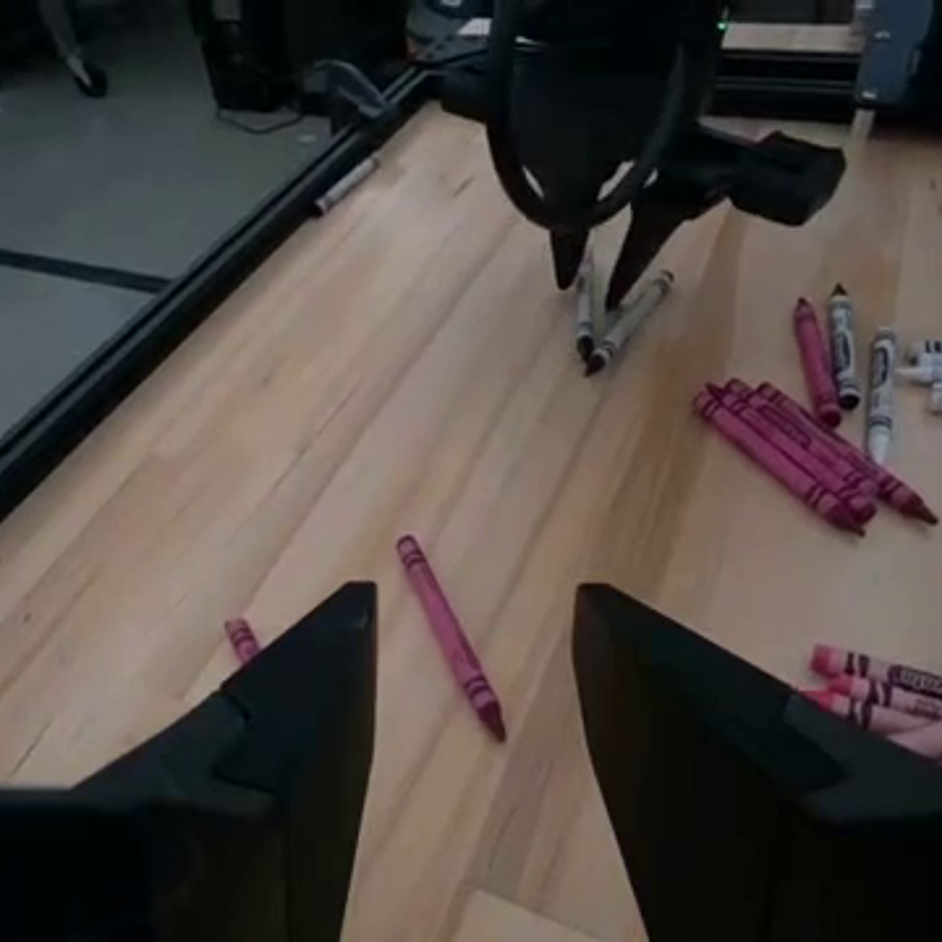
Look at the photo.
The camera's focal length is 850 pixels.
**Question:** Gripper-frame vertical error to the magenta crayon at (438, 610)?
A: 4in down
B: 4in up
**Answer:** A

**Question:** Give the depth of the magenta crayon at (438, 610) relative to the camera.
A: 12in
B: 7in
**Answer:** A

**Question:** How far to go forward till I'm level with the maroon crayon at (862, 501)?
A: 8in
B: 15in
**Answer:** A

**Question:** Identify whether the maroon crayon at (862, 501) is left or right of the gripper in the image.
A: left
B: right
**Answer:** B

